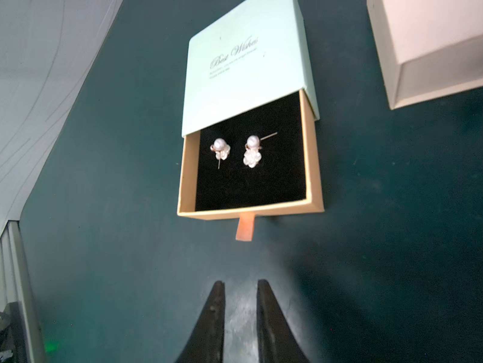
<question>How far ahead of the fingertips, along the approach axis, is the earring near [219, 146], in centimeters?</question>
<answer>7.0</answer>
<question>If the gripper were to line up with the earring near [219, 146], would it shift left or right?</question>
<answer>left</answer>
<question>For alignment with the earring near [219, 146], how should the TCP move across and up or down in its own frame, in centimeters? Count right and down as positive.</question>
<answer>-1.3, -4.5</answer>
